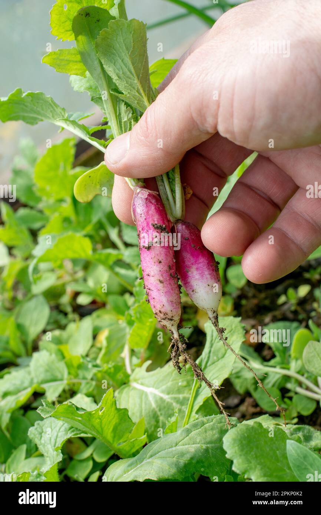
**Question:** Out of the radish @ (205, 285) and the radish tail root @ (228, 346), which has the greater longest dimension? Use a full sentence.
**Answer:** In the comparison of the radish @ (205, 285) and the radish tail root @ (228, 346), the larger is the radish.

